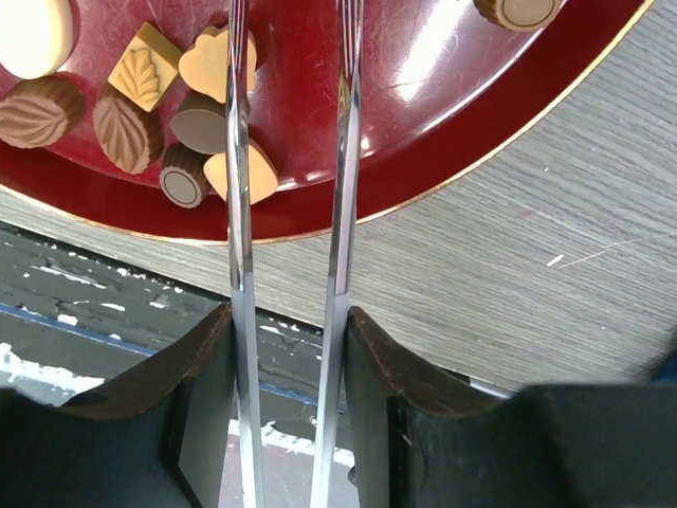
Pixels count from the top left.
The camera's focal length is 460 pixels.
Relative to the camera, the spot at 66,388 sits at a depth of 11.7 in.
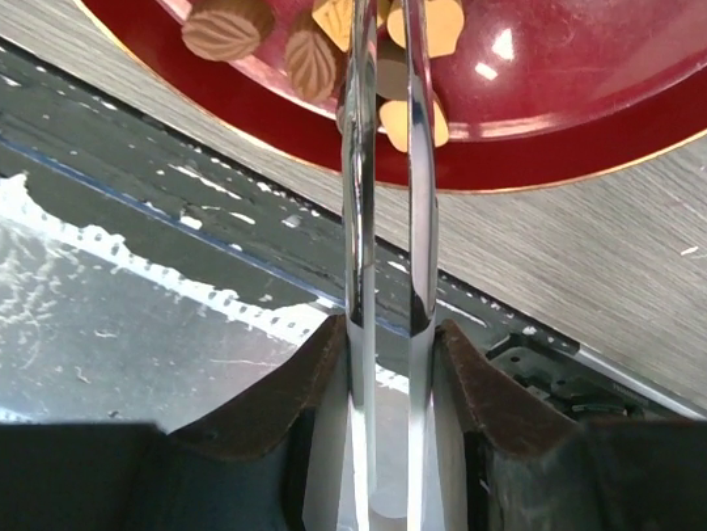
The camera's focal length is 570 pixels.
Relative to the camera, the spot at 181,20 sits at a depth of 9.3 in.
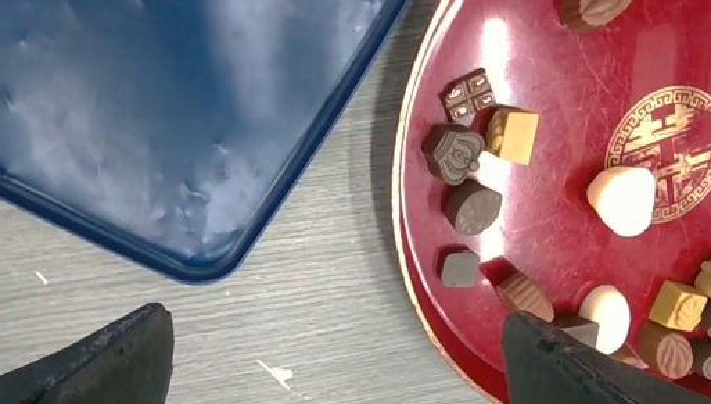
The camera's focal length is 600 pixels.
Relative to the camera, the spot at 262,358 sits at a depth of 11.7 in.
